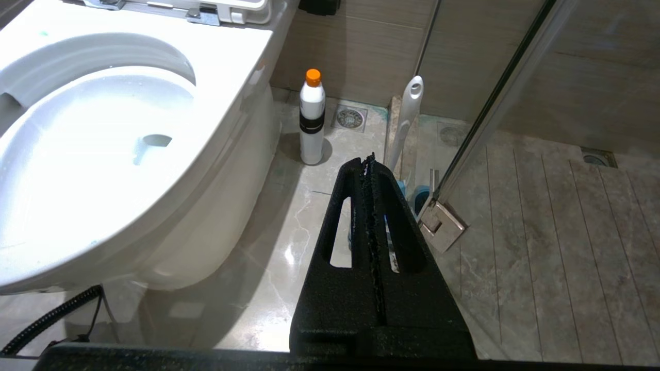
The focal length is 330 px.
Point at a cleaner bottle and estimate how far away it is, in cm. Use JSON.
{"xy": [312, 120], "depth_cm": 79.0}
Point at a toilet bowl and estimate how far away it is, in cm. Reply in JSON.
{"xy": [128, 155], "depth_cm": 61.7}
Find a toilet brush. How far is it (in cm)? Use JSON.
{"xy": [407, 118], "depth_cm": 48.7}
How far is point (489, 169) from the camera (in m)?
0.919
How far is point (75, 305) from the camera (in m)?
0.683
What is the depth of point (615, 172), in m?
0.937
